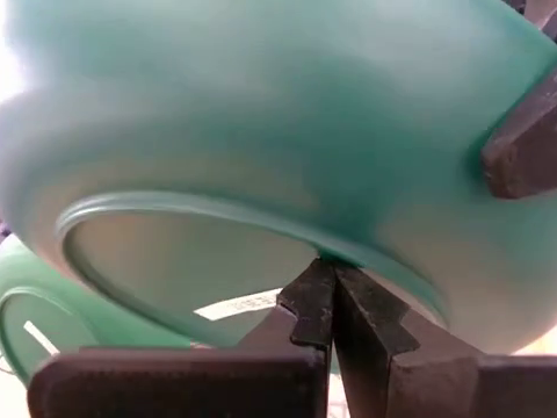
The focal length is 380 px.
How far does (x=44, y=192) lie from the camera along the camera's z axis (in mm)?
111

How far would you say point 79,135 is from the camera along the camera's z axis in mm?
93

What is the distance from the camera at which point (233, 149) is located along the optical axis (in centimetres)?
8.6

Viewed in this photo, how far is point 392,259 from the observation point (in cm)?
10.1

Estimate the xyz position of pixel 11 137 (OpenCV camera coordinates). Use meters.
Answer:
(-0.071, -0.019, 0.101)

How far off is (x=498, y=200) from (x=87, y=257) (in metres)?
0.134

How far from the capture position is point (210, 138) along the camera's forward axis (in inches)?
3.37

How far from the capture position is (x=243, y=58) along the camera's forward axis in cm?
7.5

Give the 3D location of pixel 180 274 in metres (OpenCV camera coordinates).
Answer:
(-0.035, 0.024, 0.136)

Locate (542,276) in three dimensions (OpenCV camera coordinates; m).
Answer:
(0.075, 0.019, 0.103)

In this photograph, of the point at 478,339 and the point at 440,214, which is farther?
the point at 478,339

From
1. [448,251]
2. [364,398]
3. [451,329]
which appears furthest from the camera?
[451,329]

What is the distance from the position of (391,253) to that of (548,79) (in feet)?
0.170

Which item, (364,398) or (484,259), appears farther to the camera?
(484,259)

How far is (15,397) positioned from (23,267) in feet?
1.508

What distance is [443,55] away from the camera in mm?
72

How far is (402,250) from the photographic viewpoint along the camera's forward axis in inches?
3.88

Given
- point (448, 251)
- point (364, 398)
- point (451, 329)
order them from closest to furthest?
point (364, 398) → point (448, 251) → point (451, 329)

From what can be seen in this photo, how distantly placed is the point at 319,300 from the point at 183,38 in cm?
6.0

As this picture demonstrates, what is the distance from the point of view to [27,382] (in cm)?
39.2

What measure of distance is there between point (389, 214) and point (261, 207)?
0.032 m

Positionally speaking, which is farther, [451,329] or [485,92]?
[451,329]

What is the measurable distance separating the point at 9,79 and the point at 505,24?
0.112 meters
